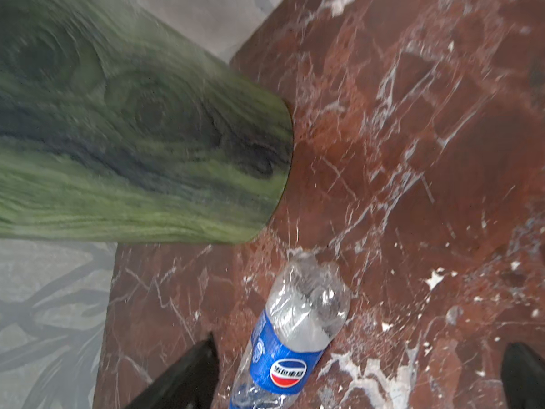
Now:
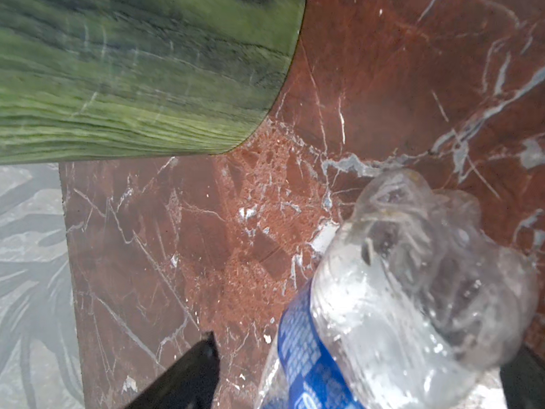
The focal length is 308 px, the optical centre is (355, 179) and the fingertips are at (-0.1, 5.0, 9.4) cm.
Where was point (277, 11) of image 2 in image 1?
[274, 181]
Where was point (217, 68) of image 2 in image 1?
[244, 205]
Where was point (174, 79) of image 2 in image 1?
[225, 210]
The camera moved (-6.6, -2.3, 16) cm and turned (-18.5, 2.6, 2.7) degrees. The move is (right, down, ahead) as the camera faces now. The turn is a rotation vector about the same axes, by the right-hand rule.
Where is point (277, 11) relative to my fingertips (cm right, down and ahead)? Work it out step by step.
In image 1: (274, 181)
Lens distortion: small, but non-square pixels can throw off triangulation
Depth ≈ 14.1 cm
Right of the camera ≈ -3.6 cm
Down from the camera ≈ -7.3 cm
From the fingertips = (right, down, depth) − fingertips = (-3.6, -7.3, 14.1) − (-0.1, 5.0, 9.4) = (-3.5, -12.3, 4.7) cm
Between the fingers? no
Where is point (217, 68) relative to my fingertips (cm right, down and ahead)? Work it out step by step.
In image 1: (244, 205)
Lens distortion: small, but non-square pixels can throw off triangulation
Depth ≈ 13.4 cm
Right of the camera ≈ -6.0 cm
Down from the camera ≈ -4.6 cm
From the fingertips = (right, down, depth) − fingertips = (-6.0, -4.6, 13.4) − (-0.1, 5.0, 9.4) = (-5.9, -9.6, 4.0) cm
Between the fingers? no
